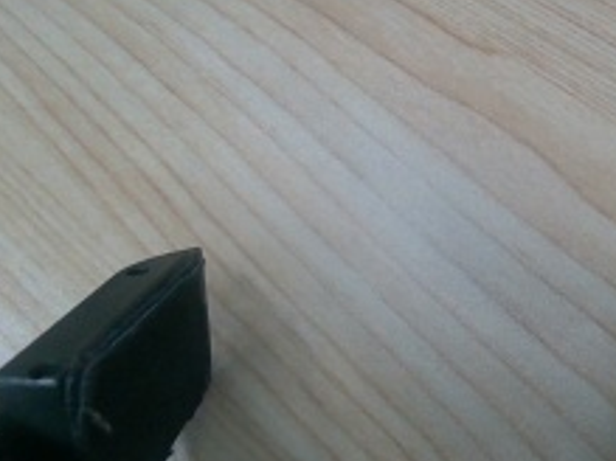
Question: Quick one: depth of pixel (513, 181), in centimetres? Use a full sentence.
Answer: The camera sees pixel (513, 181) at a depth of 11.8 centimetres.

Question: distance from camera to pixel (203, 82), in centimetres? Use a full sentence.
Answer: From where the picture was taken, pixel (203, 82) is about 14.0 centimetres away.

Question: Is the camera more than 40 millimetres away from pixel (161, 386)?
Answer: Yep

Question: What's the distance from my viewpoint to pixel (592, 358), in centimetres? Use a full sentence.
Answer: From the lens, pixel (592, 358) is about 10.1 centimetres away.

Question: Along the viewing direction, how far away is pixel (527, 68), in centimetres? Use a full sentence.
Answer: Measured from the camera, pixel (527, 68) is 13.0 centimetres away.

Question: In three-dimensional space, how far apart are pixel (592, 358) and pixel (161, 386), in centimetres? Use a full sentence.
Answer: Measured point to point, pixel (592, 358) and pixel (161, 386) are 7.1 centimetres apart.

